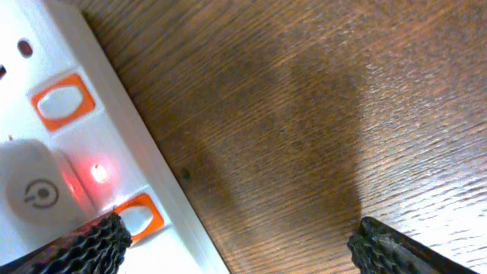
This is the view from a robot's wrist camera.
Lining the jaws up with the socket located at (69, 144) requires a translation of 6.7 cm to the left and 2.8 cm up.
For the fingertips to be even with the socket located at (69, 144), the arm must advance 1.3 cm.
